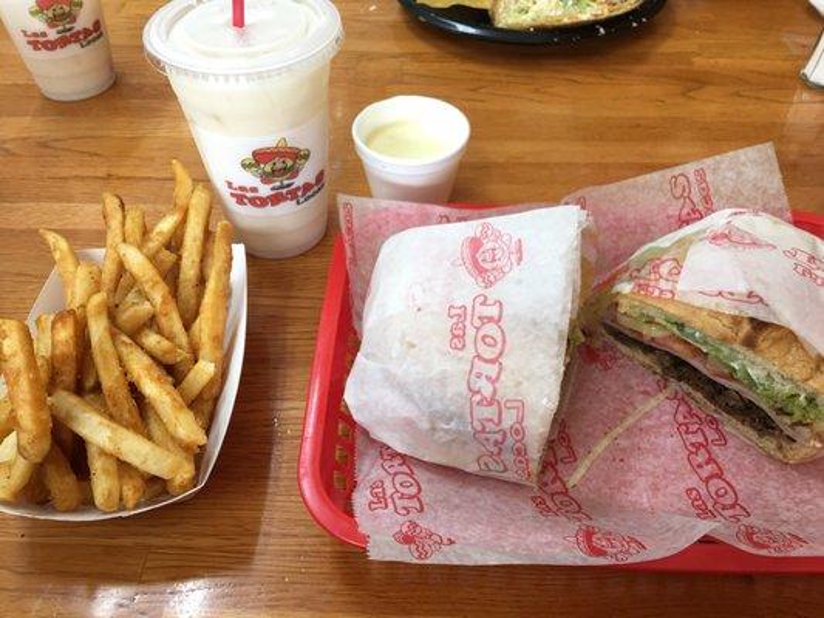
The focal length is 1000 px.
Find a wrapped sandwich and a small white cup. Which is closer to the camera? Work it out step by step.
Wrapped sandwich: pixel (472, 339), depth ≈ 50.0 cm
Small white cup: pixel (412, 169), depth ≈ 58.2 cm
Depths: 50.0 < 58.2
Answer: wrapped sandwich
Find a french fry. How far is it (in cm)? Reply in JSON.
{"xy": [215, 308], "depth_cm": 50.0}
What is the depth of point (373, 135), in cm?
61.9
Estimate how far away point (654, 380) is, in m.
0.578
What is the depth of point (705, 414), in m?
0.561
